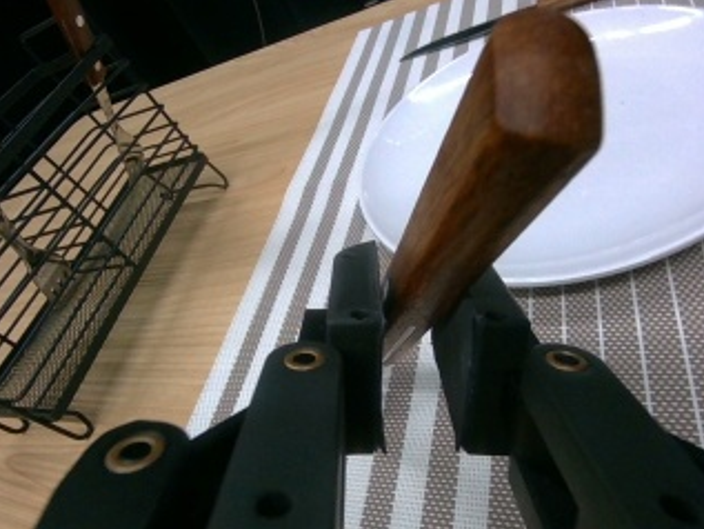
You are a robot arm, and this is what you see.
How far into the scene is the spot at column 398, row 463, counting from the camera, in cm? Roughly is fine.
18 centimetres
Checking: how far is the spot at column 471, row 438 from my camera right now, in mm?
80 millimetres
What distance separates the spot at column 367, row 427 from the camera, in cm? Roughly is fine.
8 centimetres
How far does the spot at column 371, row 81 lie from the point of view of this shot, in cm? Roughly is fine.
39 centimetres
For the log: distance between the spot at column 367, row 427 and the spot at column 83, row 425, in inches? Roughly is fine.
10 inches
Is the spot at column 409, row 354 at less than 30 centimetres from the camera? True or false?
True
